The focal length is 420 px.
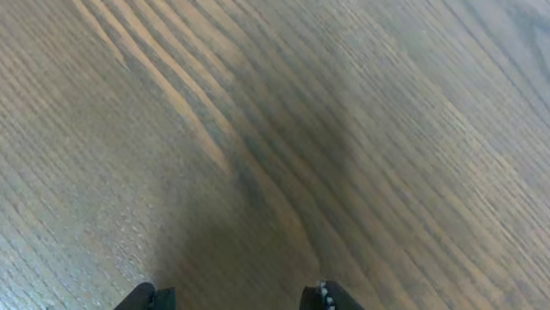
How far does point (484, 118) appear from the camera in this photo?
0.909ft

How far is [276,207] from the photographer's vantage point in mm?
207

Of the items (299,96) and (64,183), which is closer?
(64,183)

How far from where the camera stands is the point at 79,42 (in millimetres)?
195

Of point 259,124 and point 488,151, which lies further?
point 488,151

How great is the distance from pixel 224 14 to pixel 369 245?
14.7 cm

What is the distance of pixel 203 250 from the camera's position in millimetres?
187

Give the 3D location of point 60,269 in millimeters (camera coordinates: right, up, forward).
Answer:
(-89, -48, 163)

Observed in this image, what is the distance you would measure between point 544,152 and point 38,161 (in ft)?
0.996

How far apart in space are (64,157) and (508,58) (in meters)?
0.295

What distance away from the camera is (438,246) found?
234 millimetres

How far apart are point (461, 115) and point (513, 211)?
6.5 centimetres

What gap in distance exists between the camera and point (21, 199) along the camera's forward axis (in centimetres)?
16.6

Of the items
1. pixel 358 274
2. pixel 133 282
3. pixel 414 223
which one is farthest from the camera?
pixel 414 223

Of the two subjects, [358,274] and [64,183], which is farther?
[358,274]

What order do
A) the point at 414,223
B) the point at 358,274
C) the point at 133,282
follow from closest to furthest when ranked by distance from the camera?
the point at 133,282
the point at 358,274
the point at 414,223

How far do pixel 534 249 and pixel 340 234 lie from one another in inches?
5.10

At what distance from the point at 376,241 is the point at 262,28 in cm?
13.2

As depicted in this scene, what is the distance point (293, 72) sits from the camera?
0.771ft

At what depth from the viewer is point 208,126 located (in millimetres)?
206

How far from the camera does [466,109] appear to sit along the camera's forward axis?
274mm

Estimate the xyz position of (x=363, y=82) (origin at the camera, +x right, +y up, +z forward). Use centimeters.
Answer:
(5.2, 4.3, 25.1)

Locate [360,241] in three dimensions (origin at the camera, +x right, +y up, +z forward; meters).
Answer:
(0.044, -0.045, 0.218)
